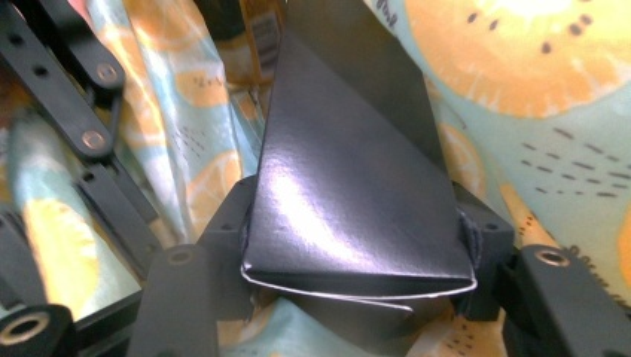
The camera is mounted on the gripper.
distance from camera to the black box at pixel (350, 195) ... 8.0 cm.
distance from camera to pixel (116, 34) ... 10.6 cm.
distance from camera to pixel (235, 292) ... 7.5 cm.
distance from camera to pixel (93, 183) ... 9.3 cm.
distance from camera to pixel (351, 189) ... 8.1 cm.
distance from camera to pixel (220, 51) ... 17.2 cm.
